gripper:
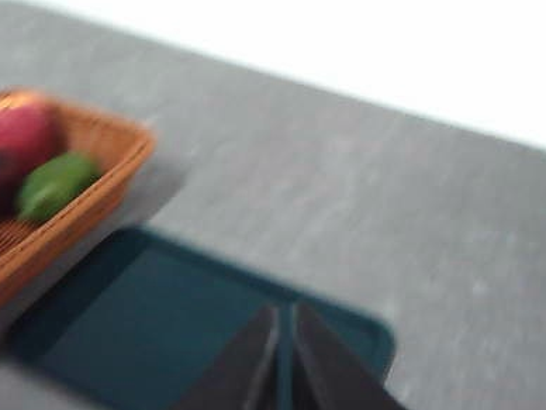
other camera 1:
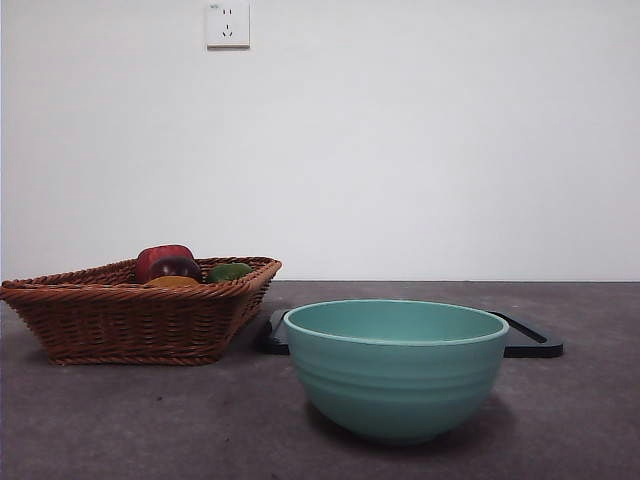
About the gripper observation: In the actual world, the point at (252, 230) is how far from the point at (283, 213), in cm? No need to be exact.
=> 4
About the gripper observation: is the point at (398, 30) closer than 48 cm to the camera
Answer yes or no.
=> no
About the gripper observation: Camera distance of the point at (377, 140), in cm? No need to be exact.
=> 75
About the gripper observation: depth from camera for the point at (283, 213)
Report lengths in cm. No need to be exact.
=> 63
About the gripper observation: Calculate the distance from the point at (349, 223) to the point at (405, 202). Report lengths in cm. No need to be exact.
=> 7
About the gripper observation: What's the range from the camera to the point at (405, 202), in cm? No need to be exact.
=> 66
